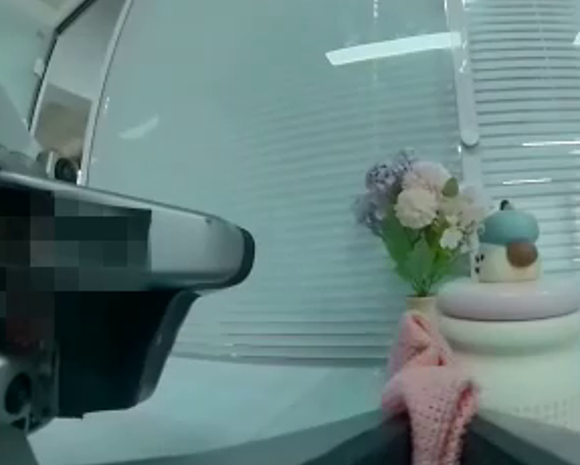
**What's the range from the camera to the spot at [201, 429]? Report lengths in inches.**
13.9 inches

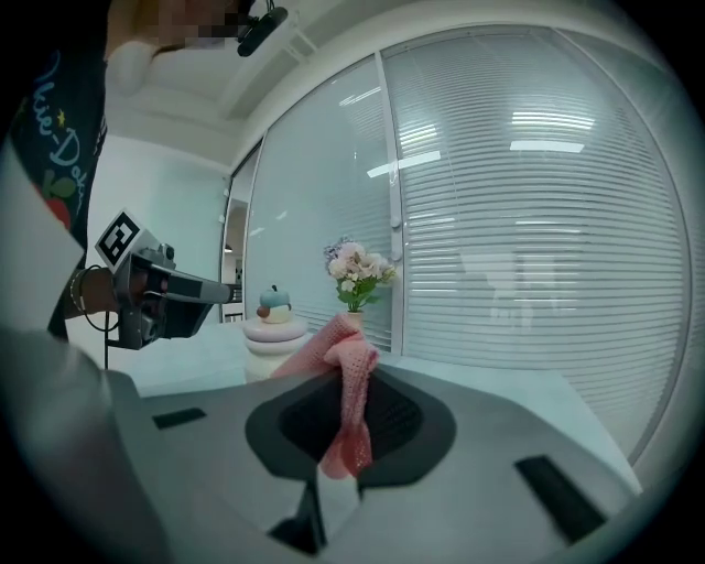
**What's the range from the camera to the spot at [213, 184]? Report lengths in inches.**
56.5 inches

